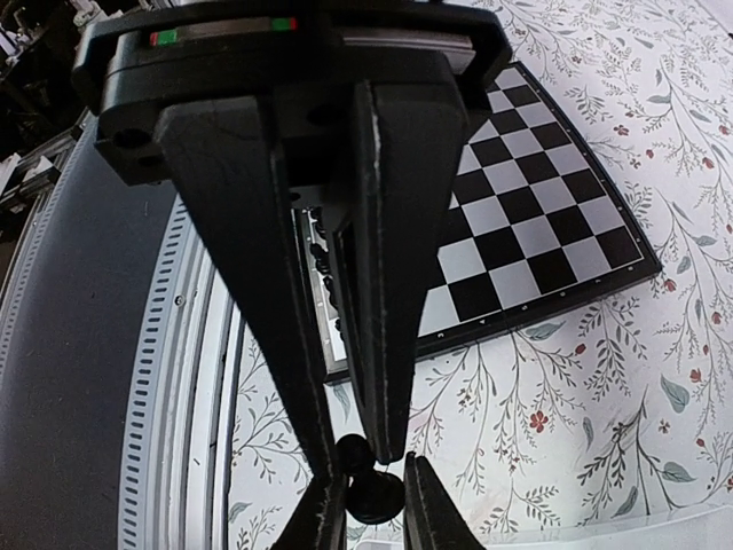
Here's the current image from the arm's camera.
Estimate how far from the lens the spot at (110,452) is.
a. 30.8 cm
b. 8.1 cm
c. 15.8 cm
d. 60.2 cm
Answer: a
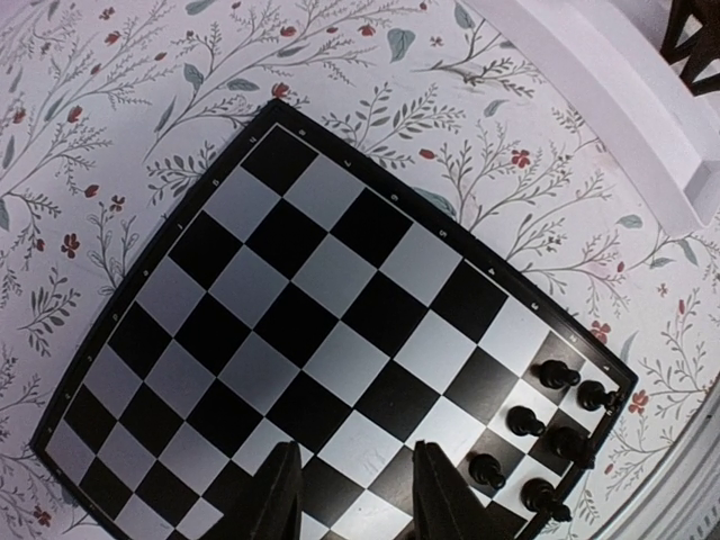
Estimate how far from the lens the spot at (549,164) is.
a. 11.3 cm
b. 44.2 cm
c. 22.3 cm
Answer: c
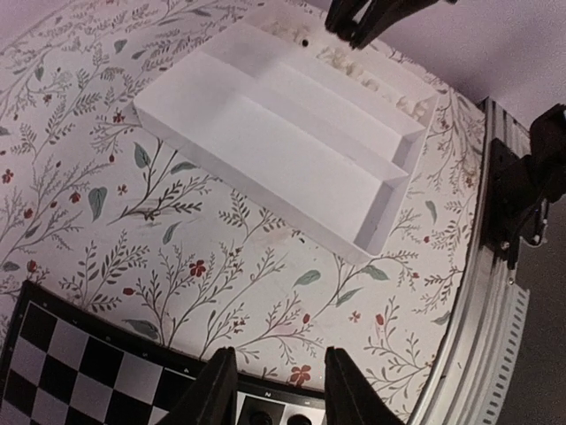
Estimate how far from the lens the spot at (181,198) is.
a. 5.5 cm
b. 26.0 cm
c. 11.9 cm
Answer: b
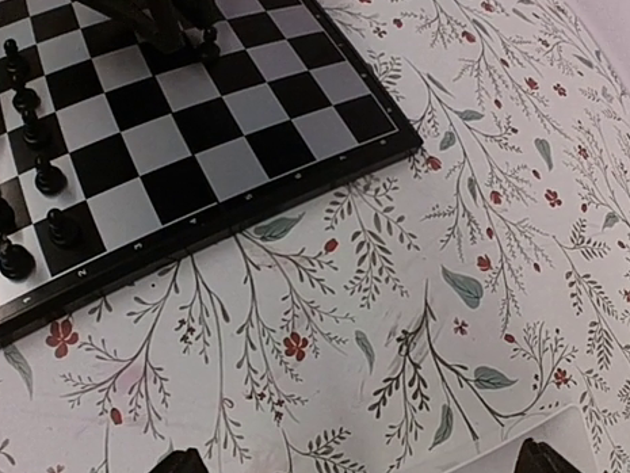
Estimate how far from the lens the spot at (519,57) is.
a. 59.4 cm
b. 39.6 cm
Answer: b
